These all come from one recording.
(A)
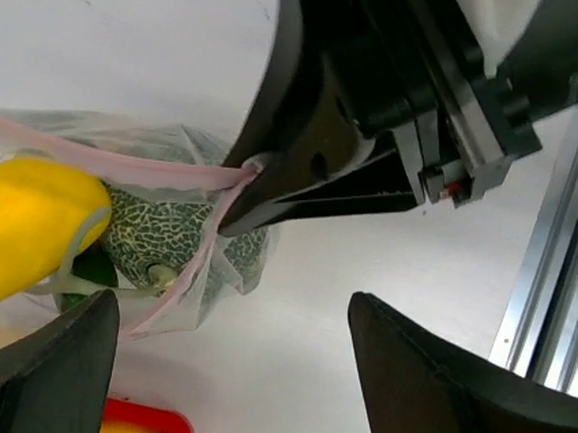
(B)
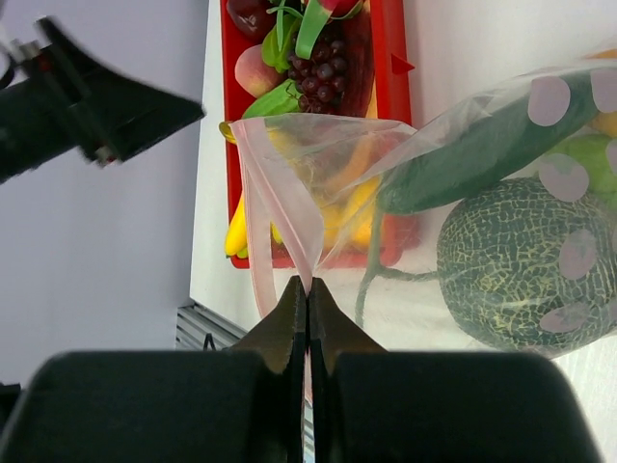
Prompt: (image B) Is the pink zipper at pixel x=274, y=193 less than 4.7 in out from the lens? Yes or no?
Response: no

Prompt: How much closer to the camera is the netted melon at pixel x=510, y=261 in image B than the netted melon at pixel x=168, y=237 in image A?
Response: 3.2 in

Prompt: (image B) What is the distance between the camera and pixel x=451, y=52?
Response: 15.6 in

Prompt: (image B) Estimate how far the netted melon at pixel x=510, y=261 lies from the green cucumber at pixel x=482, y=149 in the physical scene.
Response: 3.0 in

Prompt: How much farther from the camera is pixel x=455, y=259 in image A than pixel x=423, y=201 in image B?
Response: 8.6 in

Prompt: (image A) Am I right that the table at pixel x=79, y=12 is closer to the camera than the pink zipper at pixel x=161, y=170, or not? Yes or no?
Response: no

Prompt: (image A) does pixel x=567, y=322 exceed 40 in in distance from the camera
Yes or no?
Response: no

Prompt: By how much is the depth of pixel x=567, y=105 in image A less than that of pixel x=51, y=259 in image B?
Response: 20.9 in

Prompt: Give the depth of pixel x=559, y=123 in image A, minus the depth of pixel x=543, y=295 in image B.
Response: 11.1 in

